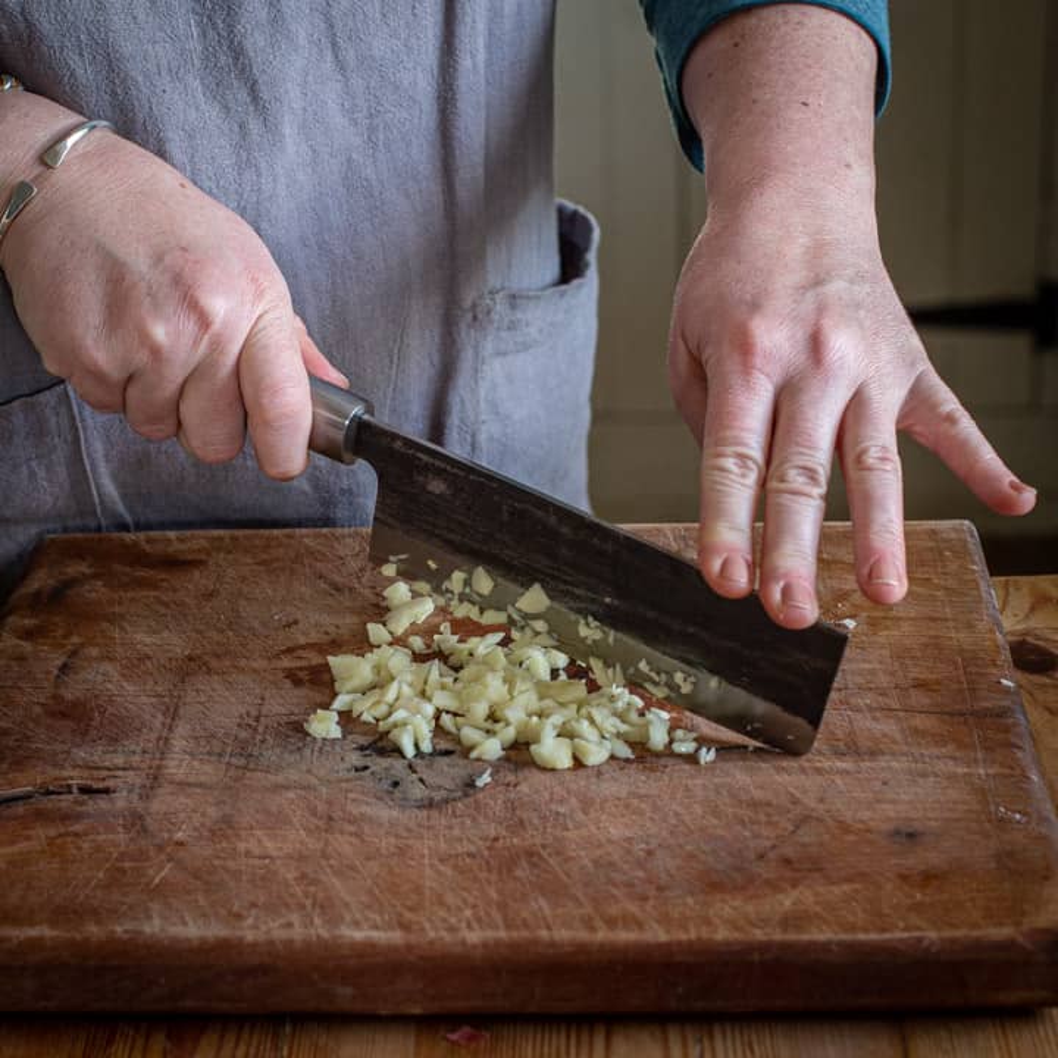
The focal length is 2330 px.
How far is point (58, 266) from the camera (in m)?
0.761
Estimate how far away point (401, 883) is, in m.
0.700
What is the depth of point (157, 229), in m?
0.758
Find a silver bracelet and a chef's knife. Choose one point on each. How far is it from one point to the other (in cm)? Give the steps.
Silver bracelet: at (69, 143), depth ~ 77.1 cm
Chef's knife: at (588, 581), depth ~ 77.2 cm
Gap in the image plane ~ 22.5 cm
Depth gap = 77.2 - 77.1 = 0.1 cm
Straight-line distance = sqrt(gap in the image plane**2 + depth gap**2) = sqrt(22.5**2 + 0.1**2) = 22.5 cm
